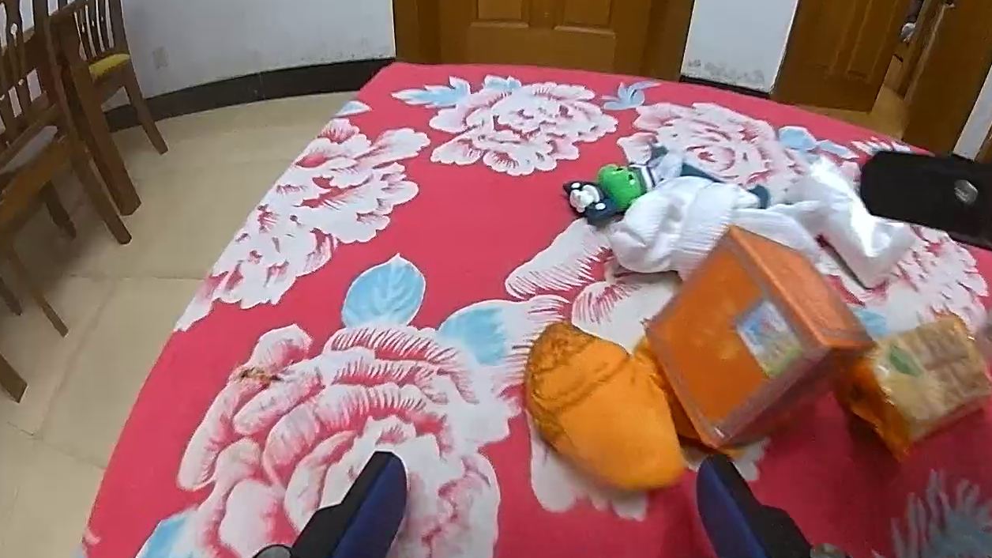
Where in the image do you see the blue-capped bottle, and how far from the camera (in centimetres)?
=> No blue-capped bottle in view, so I can't say.
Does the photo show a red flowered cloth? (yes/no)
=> yes
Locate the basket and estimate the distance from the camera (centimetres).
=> I can't find the basket in this picture.
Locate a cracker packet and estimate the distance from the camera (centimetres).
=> (926, 383), 14 centimeters
